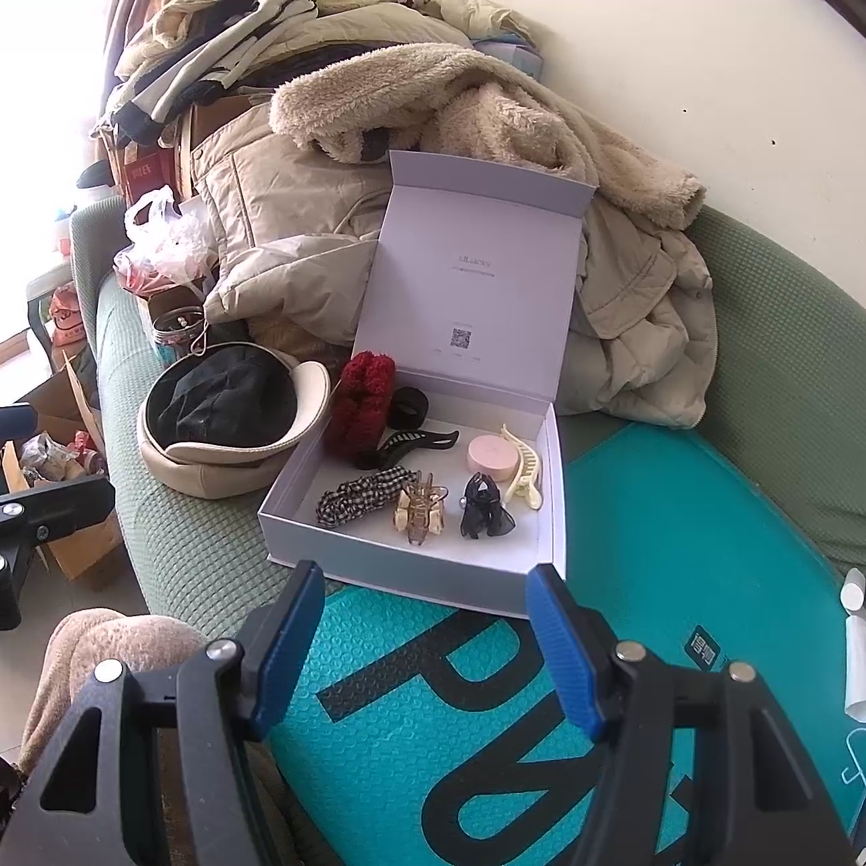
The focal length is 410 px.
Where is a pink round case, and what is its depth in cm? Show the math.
Pixel: (491, 457)
Endpoints: (468, 444), (518, 469)
Apparent size = √((518 - 468)² + (469 - 444)²) = 56 px
Actual size ≈ 5.6 cm
Depth = focal length · actual size / apparent size = 410 · 5.6 / 56 = 41.0 cm
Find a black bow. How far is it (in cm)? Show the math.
Pixel: (482, 510)
Endpoints: (487, 475), (487, 535)
Apparent size = 535 - 475 = 60 px
Actual size ≈ 5.5 cm
Depth = focal length · actual size / apparent size = 410 · 5.5 / 60 = 37.6 cm
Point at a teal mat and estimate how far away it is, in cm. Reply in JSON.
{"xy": [661, 567], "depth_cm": 34.8}
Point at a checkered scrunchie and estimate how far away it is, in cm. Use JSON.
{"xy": [364, 497], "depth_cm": 33.6}
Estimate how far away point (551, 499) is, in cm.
34.8
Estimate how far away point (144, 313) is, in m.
0.452
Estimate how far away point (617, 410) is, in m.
0.510
